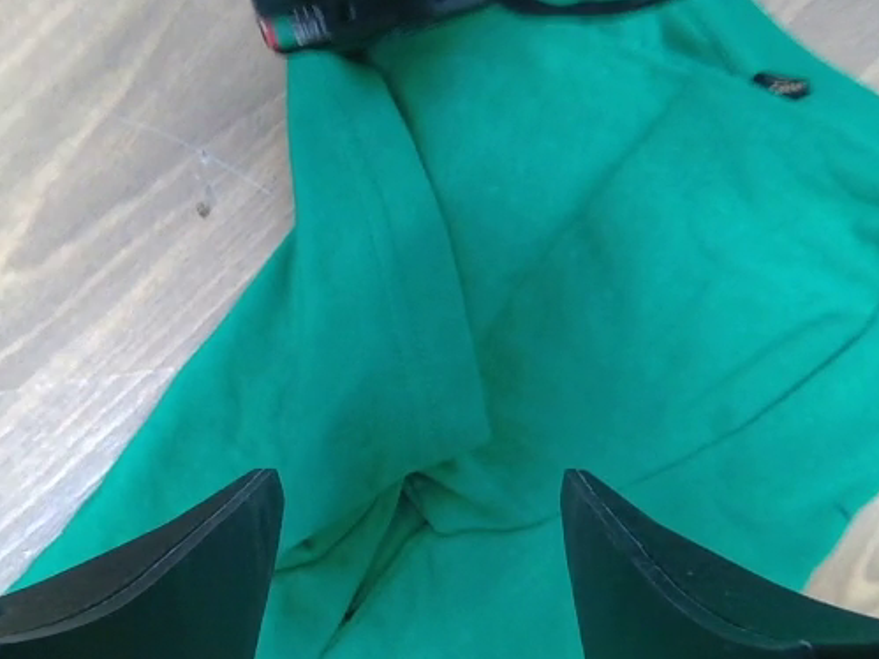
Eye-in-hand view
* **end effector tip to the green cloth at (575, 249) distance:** 0.117 m
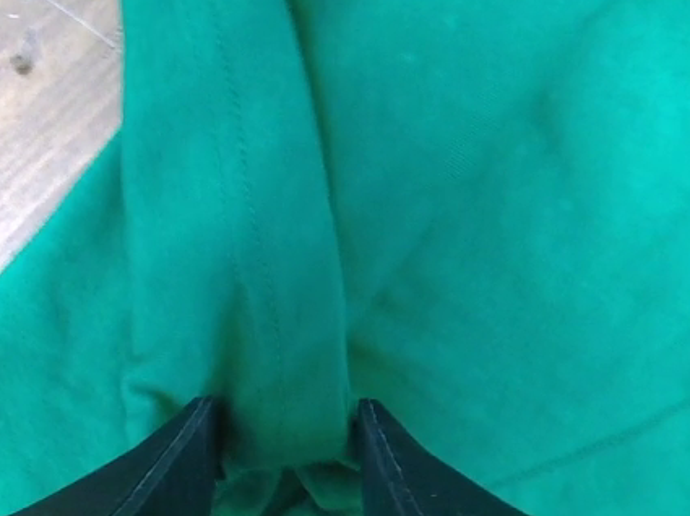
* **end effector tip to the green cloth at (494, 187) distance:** 0.076 m
